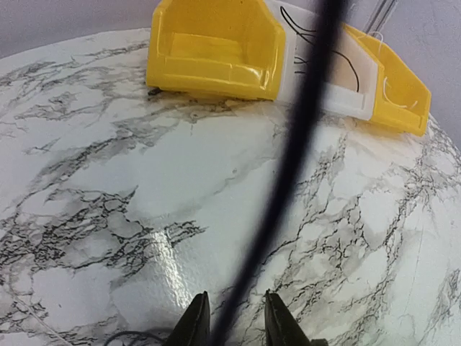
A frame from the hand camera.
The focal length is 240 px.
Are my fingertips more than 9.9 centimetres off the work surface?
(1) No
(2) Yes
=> (1)
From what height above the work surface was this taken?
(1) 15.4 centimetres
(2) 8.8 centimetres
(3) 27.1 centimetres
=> (1)
